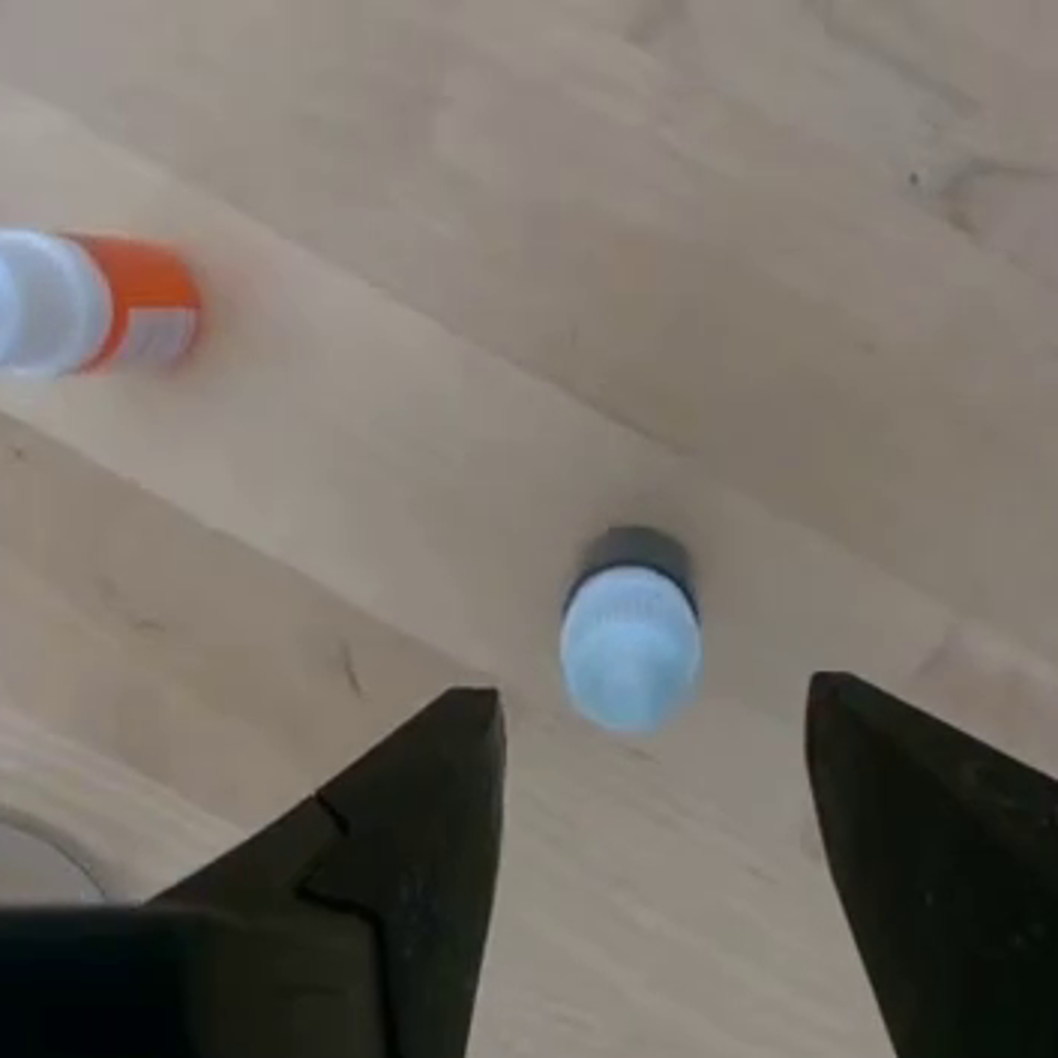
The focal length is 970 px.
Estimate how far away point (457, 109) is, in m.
0.139
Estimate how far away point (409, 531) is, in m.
0.154
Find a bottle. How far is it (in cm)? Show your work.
Pixel: (43, 304)
Endpoints: (41, 232), (41, 376)
Span in the image = 376 - 232 = 144 px
Real span ~ 1.8 cm
Depth = focal length * real span / span in the image = 970 * 1.8 / 144 = 12.1 cm
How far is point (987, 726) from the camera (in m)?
0.151
